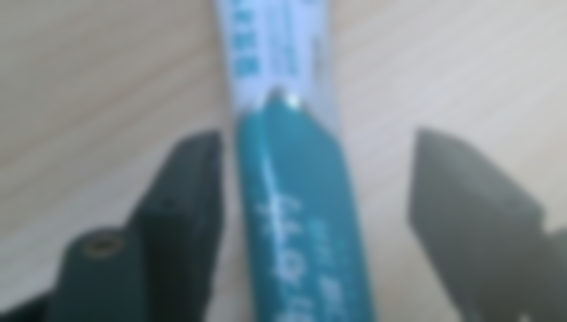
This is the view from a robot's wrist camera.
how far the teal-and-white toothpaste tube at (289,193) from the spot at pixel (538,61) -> Between the teal-and-white toothpaste tube at (289,193) and the spot at pixel (538,61), the distance is 4.4 inches.
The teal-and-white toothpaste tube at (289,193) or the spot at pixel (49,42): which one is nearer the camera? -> Comparing how far the teal-and-white toothpaste tube at (289,193) and the spot at pixel (49,42) are from the camera, the nearer is the teal-and-white toothpaste tube at (289,193).
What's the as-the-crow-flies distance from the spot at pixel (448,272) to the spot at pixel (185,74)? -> In the real scene, the spot at pixel (448,272) and the spot at pixel (185,74) are separated by 4.4 inches, point to point.
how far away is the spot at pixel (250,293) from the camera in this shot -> From where the picture was taken, the spot at pixel (250,293) is about 5.4 inches away.
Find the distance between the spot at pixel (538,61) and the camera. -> Measured from the camera, the spot at pixel (538,61) is 6.6 inches away.
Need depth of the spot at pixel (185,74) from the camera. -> The depth at the spot at pixel (185,74) is 6.3 inches.
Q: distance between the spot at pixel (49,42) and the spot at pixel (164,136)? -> The vector from the spot at pixel (49,42) to the spot at pixel (164,136) has a length of 2.3 inches.
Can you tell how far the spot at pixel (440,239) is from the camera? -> Relative to the camera, the spot at pixel (440,239) sits at a depth of 3.5 inches.
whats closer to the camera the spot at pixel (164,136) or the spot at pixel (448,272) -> Of the spot at pixel (164,136) and the spot at pixel (448,272), the shallower in depth is the spot at pixel (448,272).
